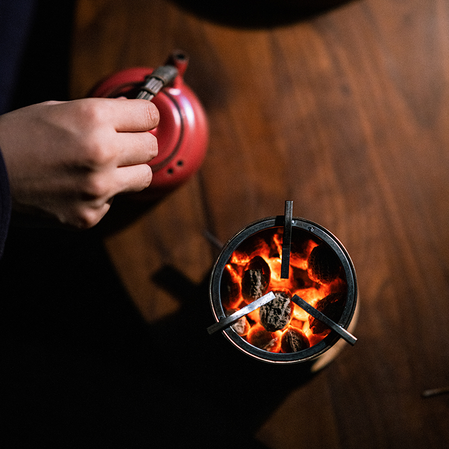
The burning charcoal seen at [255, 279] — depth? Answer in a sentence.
The burning charcoal seen at [255, 279] has a depth from the camera of 42.2 centimeters.
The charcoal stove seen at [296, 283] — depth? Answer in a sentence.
The charcoal stove seen at [296, 283] has a depth from the camera of 44.5 centimeters.
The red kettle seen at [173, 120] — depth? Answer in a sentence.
The red kettle seen at [173, 120] has a depth from the camera of 48.6 centimeters.
